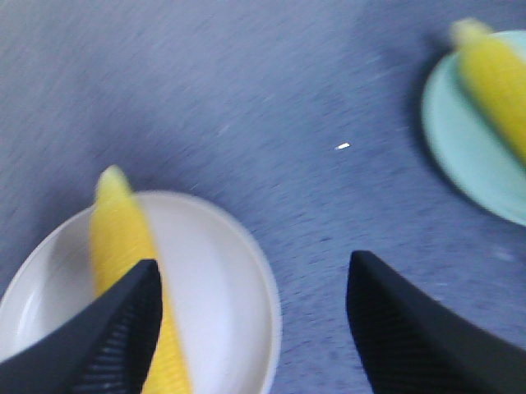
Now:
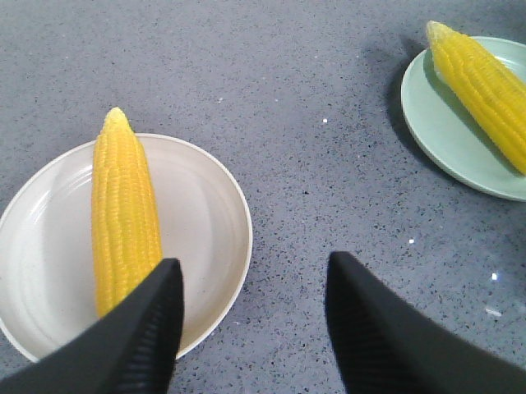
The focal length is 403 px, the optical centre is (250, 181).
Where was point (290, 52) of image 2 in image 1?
[295, 62]
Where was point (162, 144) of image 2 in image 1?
[165, 203]
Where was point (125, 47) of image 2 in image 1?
[106, 71]
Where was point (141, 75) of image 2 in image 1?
[130, 106]
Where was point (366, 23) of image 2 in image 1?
[377, 15]
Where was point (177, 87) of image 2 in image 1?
[172, 118]
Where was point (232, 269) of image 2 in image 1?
[258, 347]
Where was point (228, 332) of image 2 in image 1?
out of view
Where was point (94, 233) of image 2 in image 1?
hidden
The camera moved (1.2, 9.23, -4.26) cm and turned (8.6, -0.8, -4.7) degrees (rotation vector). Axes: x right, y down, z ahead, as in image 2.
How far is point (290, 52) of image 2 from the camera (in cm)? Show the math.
Match in image 1: (295, 62)
Lens distortion: small
With the camera's turn undone = (295, 62) rotated by (-8.6, 0.8, 4.7) degrees = (306, 129)
Parallax in y = 129 − 52 = 77 px
Pixels from centre = 129 − 181 = -52 px
Depth = (focal length × move down − pixels from centre × move ahead) / parallax = (403 × 9.23 − (-52) × (-4.26)) / 77 = (3719.69 − 221.52) / 77 = 3498.17 / 77 = 45.4 cm
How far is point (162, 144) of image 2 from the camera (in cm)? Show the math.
Match in image 1: (165, 203)
Lens distortion: small
With the camera's turn undone = (165, 203) rotated by (-8.6, 0.8, 4.7) degrees = (165, 257)
Parallax in y = 257 − 144 = 113 px
Pixels from centre = 257 − 181 = 76 px
Depth = (focal length × move down − pixels from centre × move ahead) / parallax = (403 × 9.23 − 76 × (-4.26)) / 113 = (3719.69 − (-323.76)) / 113 = 4043.45 / 113 = 35.8 cm
